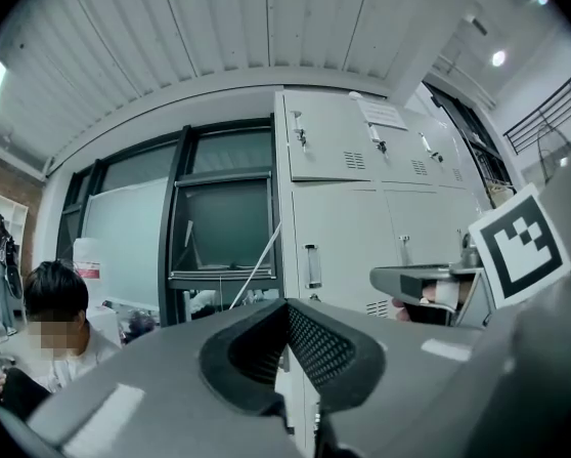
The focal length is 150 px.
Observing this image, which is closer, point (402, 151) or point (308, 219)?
point (308, 219)

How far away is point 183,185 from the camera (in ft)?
3.874

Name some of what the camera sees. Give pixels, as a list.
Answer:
- dark-framed window (220, 232)

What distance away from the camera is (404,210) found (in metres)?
0.410

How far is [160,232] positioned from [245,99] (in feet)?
4.500

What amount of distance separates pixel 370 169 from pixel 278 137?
1.036 ft

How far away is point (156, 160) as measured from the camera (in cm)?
136.1

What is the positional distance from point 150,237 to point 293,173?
1.456 metres

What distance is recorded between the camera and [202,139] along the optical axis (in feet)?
4.745

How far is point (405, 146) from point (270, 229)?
95.5cm

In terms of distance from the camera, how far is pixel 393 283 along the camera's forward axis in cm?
13.8

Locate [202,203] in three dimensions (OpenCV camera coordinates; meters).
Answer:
(-0.745, -0.227, 1.276)

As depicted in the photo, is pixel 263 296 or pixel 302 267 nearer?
pixel 302 267

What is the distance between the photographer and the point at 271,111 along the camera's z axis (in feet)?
4.267

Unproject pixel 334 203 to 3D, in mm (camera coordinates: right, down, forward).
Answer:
(134, -71, 409)

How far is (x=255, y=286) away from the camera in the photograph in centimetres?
103.8

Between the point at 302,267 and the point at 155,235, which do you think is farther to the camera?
the point at 155,235

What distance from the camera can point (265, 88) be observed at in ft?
3.600
